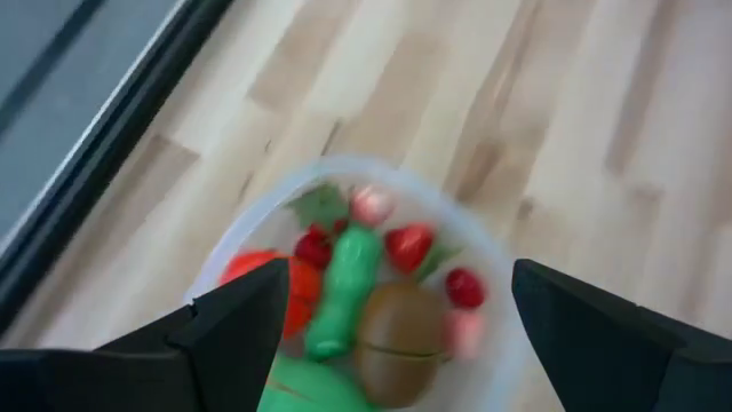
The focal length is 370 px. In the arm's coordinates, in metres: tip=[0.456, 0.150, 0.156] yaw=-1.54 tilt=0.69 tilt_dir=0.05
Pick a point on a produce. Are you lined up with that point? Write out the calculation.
Produce: at (360, 299)
Where the gripper would land, going straight down: (391, 304)
Offset right in the image ≈ -0.017 m
Offset up in the image ≈ 0.004 m
Image right, in the arm's axes = (cos(yaw), sin(yaw)) = (cos(-1.54), sin(-1.54)) = (0.031, -1.000)
Image up, in the arm's axes = (-sin(yaw), cos(yaw)) = (1.000, 0.031)
Move = offset right × image right + offset up × image up = -0.017 × (0.031, -1.000) + 0.004 × (1.000, 0.031) = (0.003, 0.017) m
Target = tip + move = (0.456, 0.150) + (0.003, 0.017) = (0.459, 0.167) m
Length of the move = √(0.003² + 0.017²) = 0.017 m
Lined up (within 0.02 m)? 0.017 < 0.02, so yes
